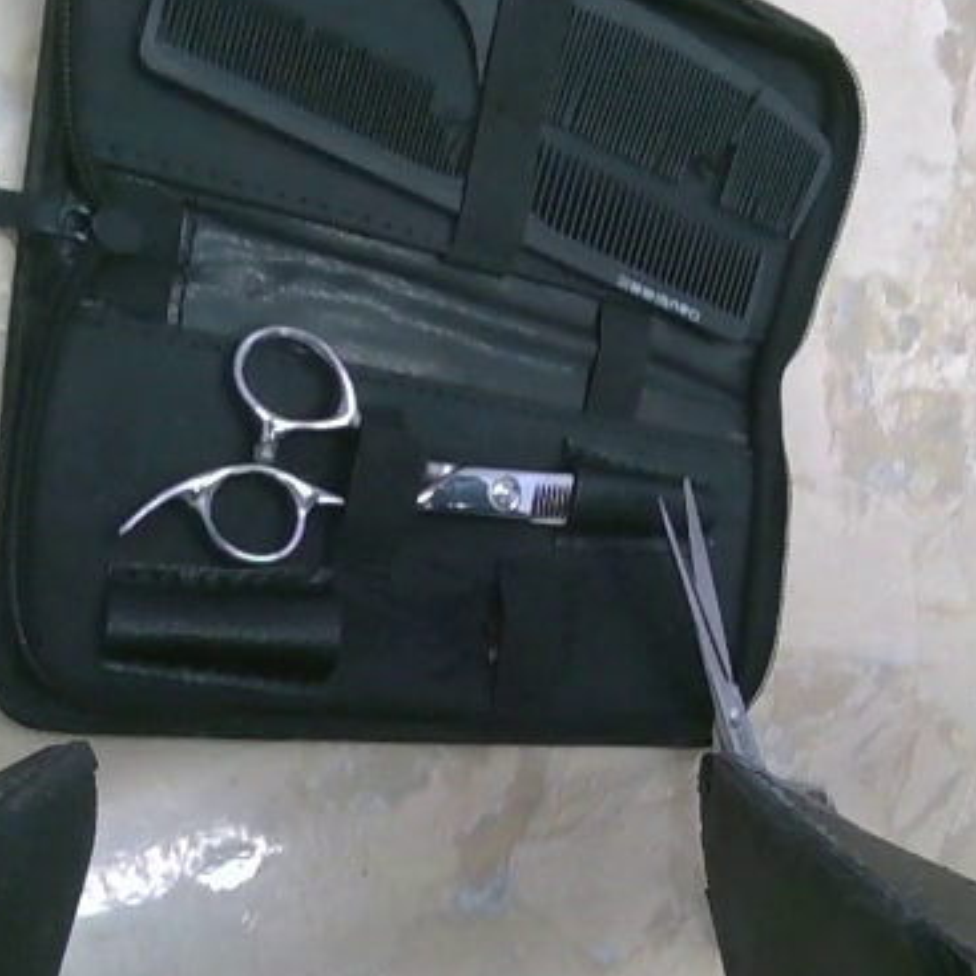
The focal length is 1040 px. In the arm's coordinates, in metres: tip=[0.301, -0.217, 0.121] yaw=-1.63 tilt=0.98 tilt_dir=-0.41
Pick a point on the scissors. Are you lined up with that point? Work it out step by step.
Scissors: at (453, 488)
Spot straight below the gripper: (208, 735)
Gap right in the picture: about 0.060 m
Gap up in the picture: about 0.061 m
Picture right, in the arm's axes = (cos(yaw), sin(yaw)) = (cos(-1.63), sin(-1.63)) = (-0.059, -0.998)
Picture up, in the arm's axes = (-sin(yaw), cos(yaw)) = (0.998, -0.059)
Move = gap right * picture right + gap up * picture up = 0.060 * (-0.059, -0.998) + 0.061 * (0.998, -0.059) = (0.057, -0.063) m
New position = tip + move = (0.301, -0.217) + (0.057, -0.063) = (0.358, -0.280) m
Length of the move = sqrt(0.057^2 + (-0.063)^2) = 0.085 m
Lined up (within 0.02 m)? 0.085 >= 0.02, so no
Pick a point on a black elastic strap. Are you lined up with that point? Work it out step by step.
Black elastic strap: at (626, 323)
Spot straight below the gripper: (208, 735)
Gap right in the picture: about 0.116 m
Gap up in the picture: about 0.113 m
Picture right, in the arm's axes = (cos(yaw), sin(yaw)) = (cos(-1.63), sin(-1.63)) = (-0.059, -0.998)
Picture up, in the arm's axes = (-sin(yaw), cos(yaw)) = (0.998, -0.059)
Move = gap right * picture right + gap up * picture up = 0.116 * (-0.059, -0.998) + 0.113 * (0.998, -0.059) = (0.106, -0.122) m
New position = tip + move = (0.301, -0.217) + (0.106, -0.122) = (0.407, -0.339) m
Length of the move = sqrt(0.106^2 + (-0.122)^2) = 0.162 m
Lined up (within 0.02 m)? 0.162 >= 0.02, so no
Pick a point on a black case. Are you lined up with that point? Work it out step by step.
Black case: at (182, 227)
Spot straight below the gripper: (208, 735)
Gap right in the picture: about -0.010 m
Gap up in the picture: about 0.114 m
Picture right, in the arm's axes = (cos(yaw), sin(yaw)) = (cos(-1.63), sin(-1.63)) = (-0.059, -0.998)
Picture up, in the arm's axes = (-sin(yaw), cos(yaw)) = (0.998, -0.059)
Move = gap right * picture right + gap up * picture up = -0.010 * (-0.059, -0.998) + 0.114 * (0.998, -0.059) = (0.114, 0.003) m
New position = tip + move = (0.301, -0.217) + (0.114, 0.003) = (0.415, -0.214) m
Length of the move = sqrt(0.114^2 + 0.003^2) = 0.114 m
Lined up (within 0.02 m)? 0.114 >= 0.02, so no
